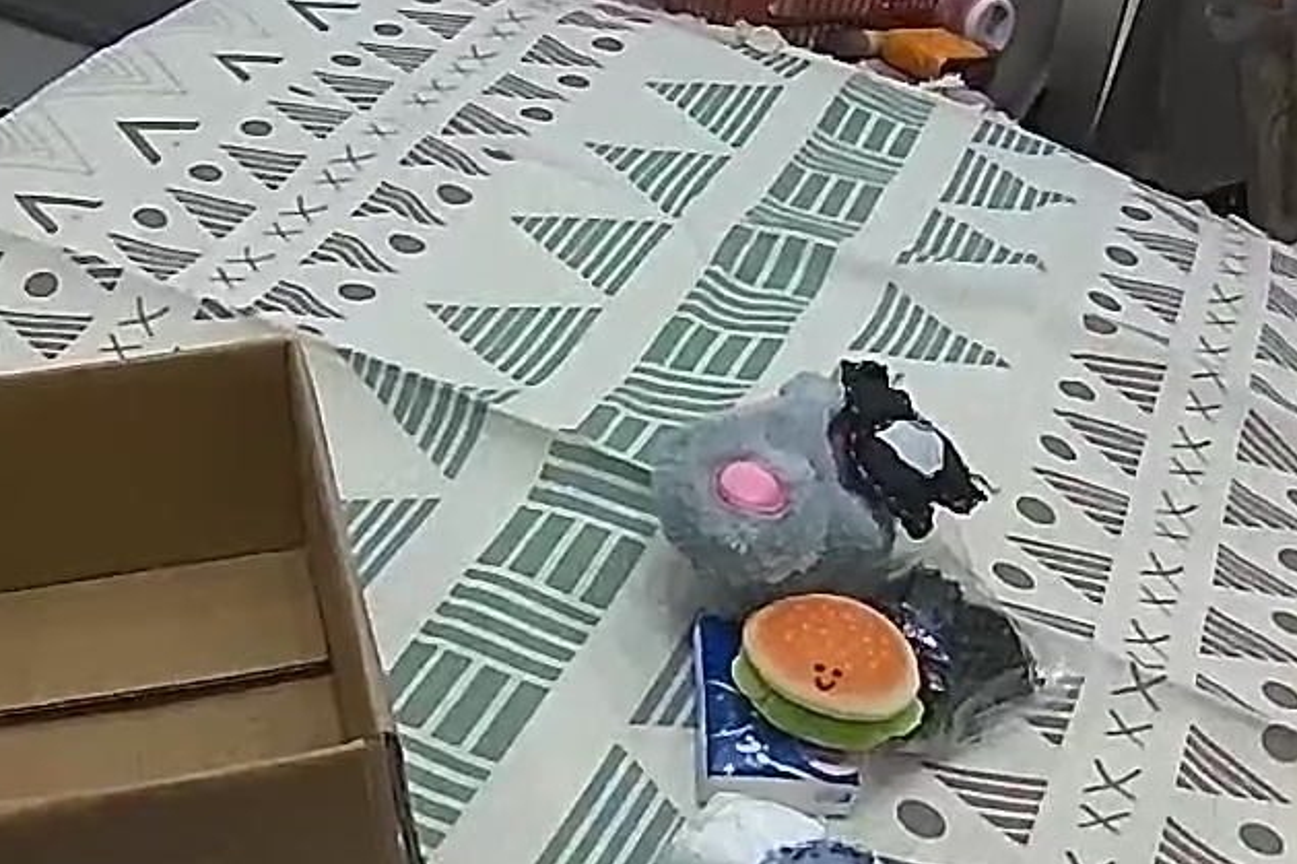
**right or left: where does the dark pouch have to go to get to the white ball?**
left

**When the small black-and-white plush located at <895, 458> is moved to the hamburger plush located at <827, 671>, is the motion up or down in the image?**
down

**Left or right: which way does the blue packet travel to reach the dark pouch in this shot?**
right

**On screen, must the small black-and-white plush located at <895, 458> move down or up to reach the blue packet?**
down

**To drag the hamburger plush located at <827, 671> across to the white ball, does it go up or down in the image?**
down

